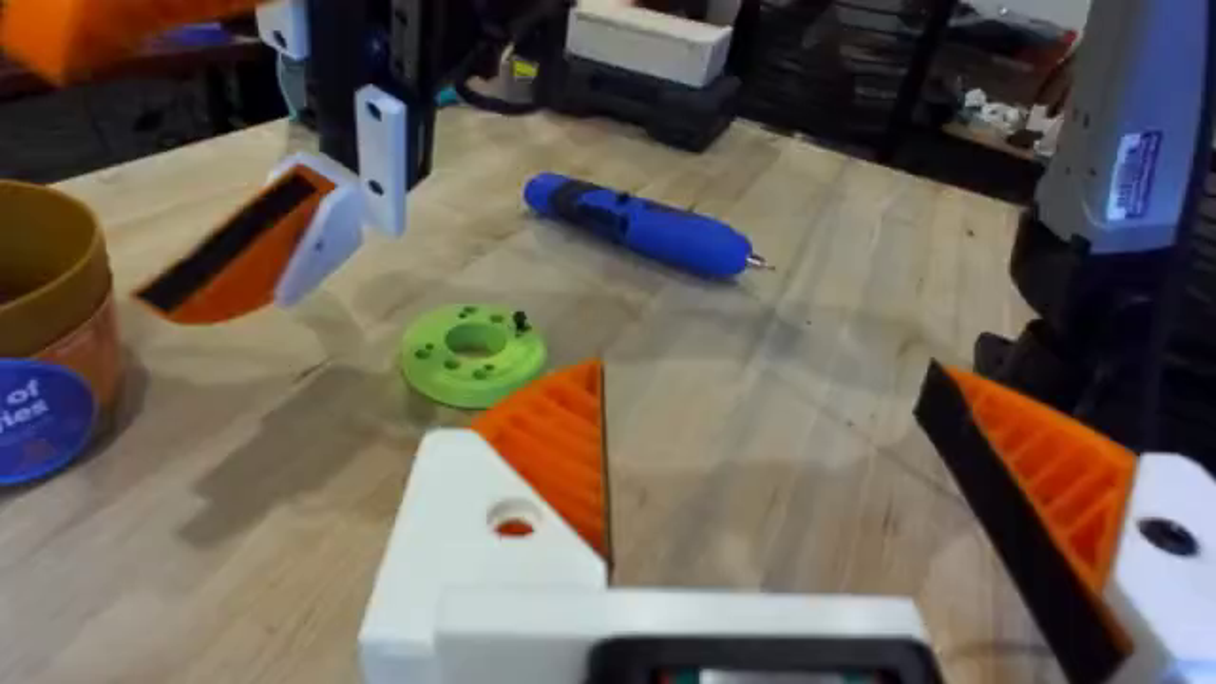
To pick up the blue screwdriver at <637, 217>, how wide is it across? Approximately 4.4 cm
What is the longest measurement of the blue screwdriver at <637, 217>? Approximately 22.3 cm
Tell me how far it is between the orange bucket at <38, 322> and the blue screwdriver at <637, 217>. Approximately 40.4 cm
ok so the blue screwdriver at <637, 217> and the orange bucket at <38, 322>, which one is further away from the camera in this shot The blue screwdriver
